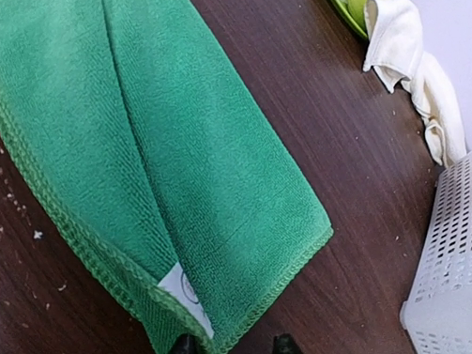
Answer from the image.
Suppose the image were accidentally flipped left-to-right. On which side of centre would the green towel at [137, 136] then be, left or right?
right
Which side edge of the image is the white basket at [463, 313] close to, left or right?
right
